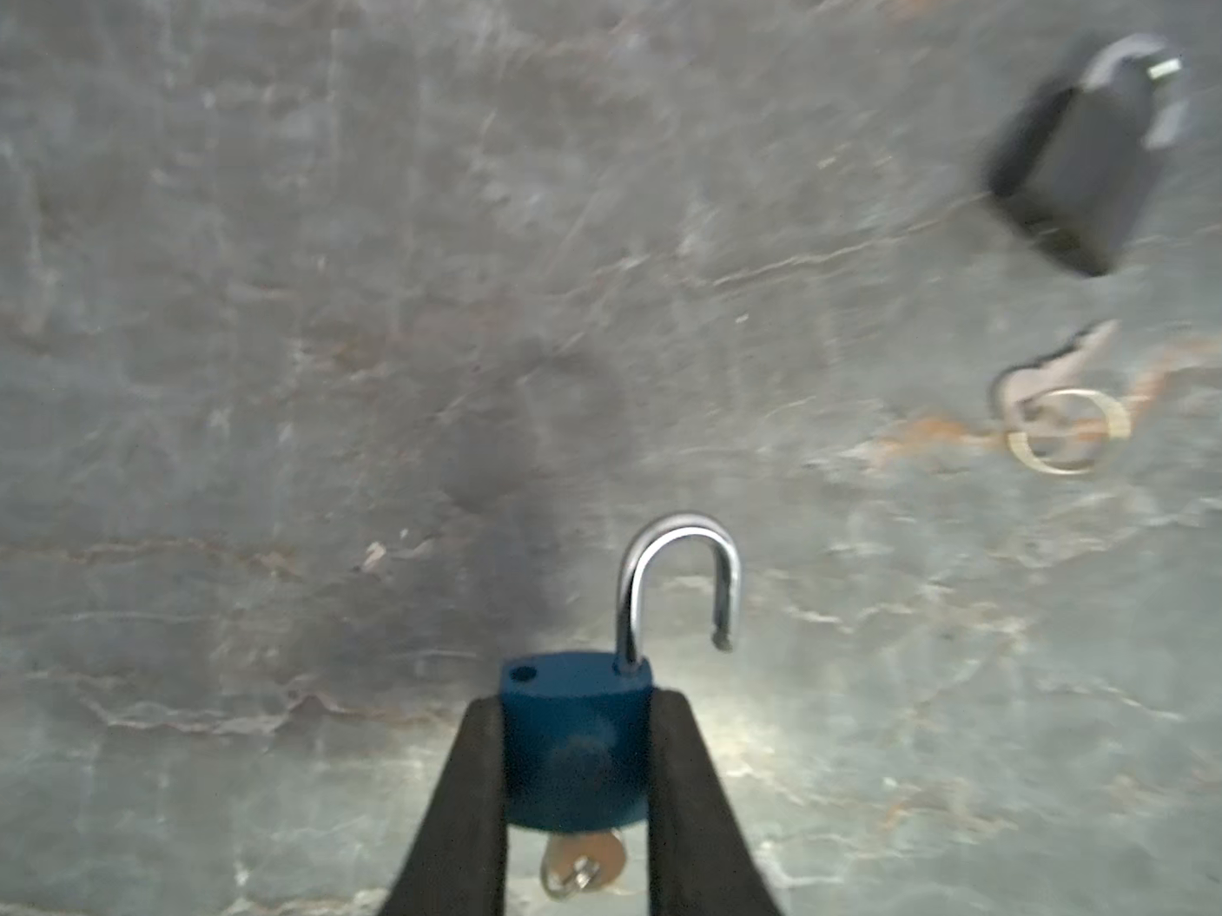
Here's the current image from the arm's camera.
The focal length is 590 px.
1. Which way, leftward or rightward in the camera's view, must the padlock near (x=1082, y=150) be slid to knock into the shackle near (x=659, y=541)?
leftward
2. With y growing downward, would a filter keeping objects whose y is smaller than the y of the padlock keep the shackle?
no
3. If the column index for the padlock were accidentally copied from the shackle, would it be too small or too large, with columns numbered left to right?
too small
